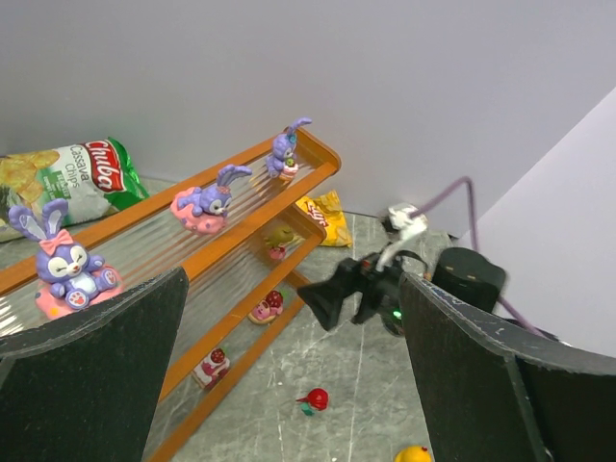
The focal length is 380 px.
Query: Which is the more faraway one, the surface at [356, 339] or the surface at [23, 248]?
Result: surface at [356, 339]
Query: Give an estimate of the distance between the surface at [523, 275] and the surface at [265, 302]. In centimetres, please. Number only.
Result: 67.6
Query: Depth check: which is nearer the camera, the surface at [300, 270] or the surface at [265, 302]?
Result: surface at [265, 302]
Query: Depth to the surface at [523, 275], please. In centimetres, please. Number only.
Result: 94.4
